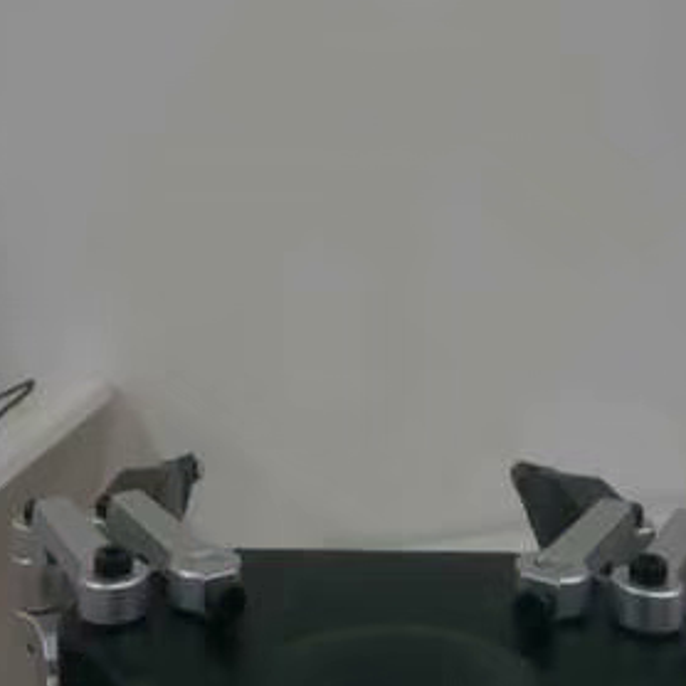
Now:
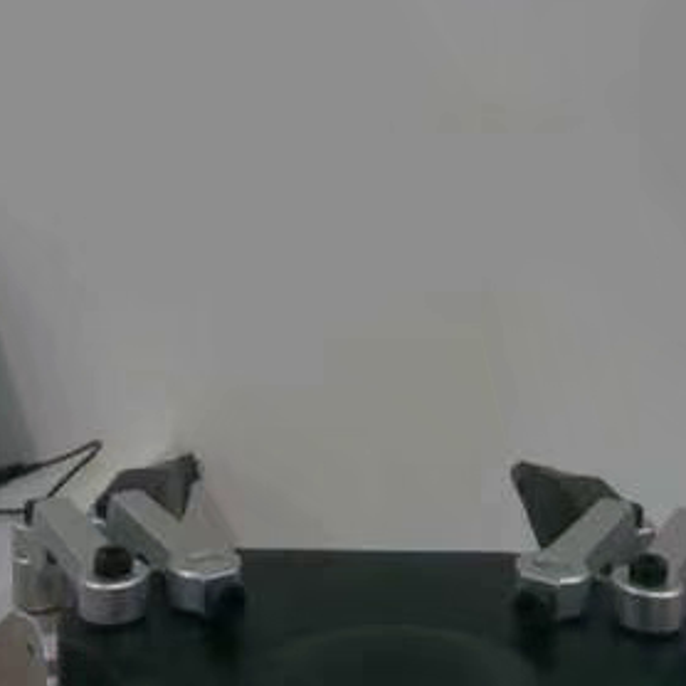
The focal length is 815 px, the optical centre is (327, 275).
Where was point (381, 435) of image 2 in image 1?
[311, 377]
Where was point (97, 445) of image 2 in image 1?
[30, 384]
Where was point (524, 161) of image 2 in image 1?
[456, 111]
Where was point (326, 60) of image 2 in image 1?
[264, 4]
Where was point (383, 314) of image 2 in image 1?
[316, 259]
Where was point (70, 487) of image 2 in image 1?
[0, 425]
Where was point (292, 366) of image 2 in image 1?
[225, 309]
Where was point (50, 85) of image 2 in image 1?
out of view
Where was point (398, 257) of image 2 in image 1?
[331, 203]
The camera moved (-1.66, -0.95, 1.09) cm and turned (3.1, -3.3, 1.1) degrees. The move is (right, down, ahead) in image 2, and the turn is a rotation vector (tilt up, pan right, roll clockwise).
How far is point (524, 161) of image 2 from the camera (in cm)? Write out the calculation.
Same point in image 1: (456, 111)
Lens distortion: small
Without the rotation = (456, 111) rotated by (-3.1, 3.3, -1.1) degrees = (500, 152)
Disparity in x = 500 - 524 = -24 px
Pixels from centre = 500 - 327 = 173 px
Depth = (focal length * move right - pixels from centre * move ahead) / disparity = (815 * (-1.66) - 173 * 1.09) / (-24) = (-1352.9 - 188.57) / (-24) = -1541.47 / (-24) = 64.2 cm
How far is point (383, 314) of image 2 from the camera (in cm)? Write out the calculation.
Same point in image 1: (316, 259)
Lens distortion: small
Without the rotation = (316, 259) rotated by (-3.1, 3.3, -1.1) degrees = (363, 303)
Disparity in x = 363 - 383 = -20 px
Pixels from centre = 363 - 327 = 36 px
Depth = (focal length * move right - pixels from centre * move ahead) / disparity = (815 * (-1.66) - 36 * 1.09) / (-20) = (-1352.9 - 39.24) / (-20) = -1392.14 / (-20) = 69.6 cm
